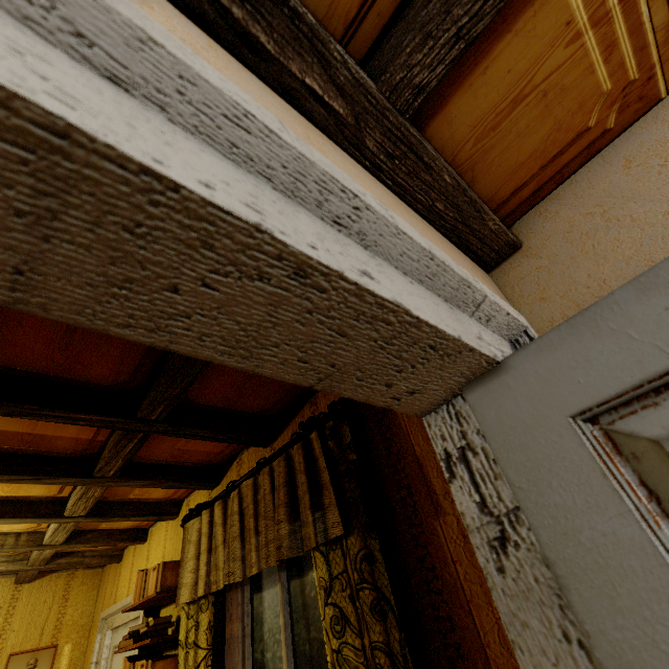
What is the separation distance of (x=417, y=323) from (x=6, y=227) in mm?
469

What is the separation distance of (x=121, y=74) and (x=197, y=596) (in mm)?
2645

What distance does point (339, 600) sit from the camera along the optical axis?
1.32 meters

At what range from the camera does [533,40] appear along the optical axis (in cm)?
94

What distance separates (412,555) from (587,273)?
1.24 meters

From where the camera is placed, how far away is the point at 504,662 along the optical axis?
1.00 m

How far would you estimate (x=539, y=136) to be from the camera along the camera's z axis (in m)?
1.16

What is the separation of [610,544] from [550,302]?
956mm

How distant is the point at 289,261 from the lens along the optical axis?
38 cm

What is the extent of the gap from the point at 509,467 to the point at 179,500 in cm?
343

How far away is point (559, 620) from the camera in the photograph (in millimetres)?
496

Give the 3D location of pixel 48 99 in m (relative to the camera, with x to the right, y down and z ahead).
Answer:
(-0.21, -0.17, 0.24)

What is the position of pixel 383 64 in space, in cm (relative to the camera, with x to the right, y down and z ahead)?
(12, -68, 84)

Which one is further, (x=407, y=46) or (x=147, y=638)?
(x=147, y=638)

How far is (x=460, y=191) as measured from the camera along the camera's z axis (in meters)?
1.12

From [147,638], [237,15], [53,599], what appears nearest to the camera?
[237,15]

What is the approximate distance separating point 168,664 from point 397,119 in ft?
10.8

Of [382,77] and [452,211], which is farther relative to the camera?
[452,211]

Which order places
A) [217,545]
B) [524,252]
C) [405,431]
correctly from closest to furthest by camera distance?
[524,252]
[405,431]
[217,545]

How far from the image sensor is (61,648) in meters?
3.87

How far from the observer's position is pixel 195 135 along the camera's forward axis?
14.3 inches

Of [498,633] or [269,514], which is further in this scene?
[269,514]

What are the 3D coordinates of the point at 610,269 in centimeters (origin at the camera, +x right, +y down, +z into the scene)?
(92, -22, 111)
